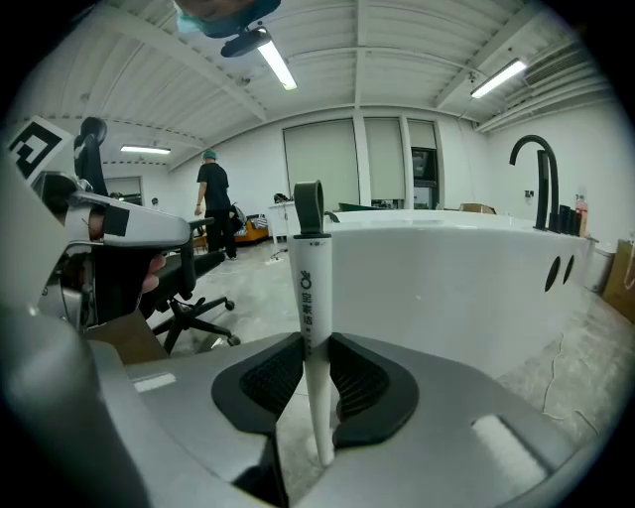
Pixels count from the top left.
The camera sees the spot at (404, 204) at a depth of 275.7 cm.
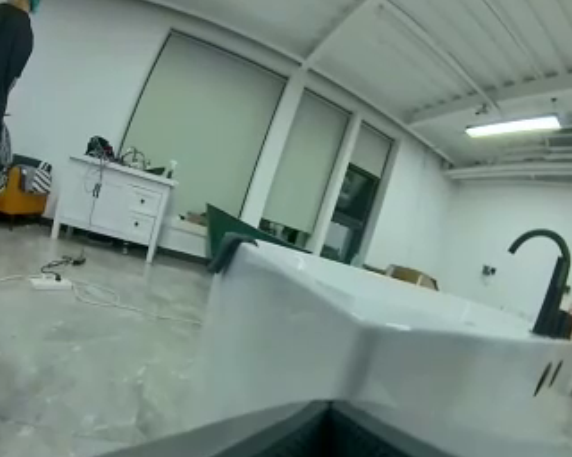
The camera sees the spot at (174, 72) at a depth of 278.9 cm.
